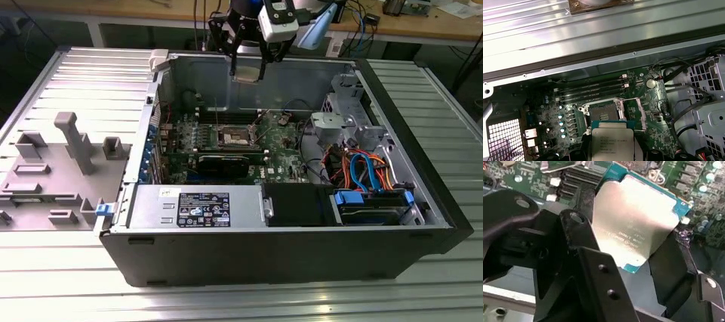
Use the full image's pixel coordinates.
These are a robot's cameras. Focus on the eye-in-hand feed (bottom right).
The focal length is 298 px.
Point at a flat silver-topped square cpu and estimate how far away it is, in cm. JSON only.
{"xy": [631, 214], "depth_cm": 14.3}
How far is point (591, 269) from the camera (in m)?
0.08
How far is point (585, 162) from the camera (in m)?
0.30
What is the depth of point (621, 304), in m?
0.08
